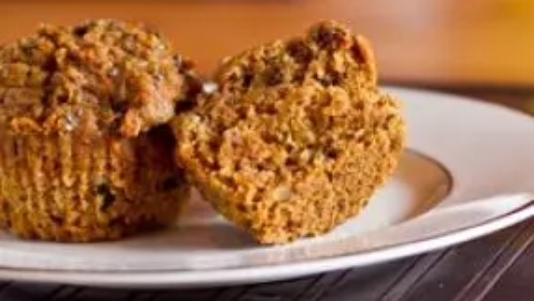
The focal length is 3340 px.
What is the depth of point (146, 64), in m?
1.04
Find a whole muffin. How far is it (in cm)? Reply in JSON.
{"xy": [81, 131], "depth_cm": 103.4}
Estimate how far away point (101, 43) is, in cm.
105.0
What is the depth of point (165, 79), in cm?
104.4
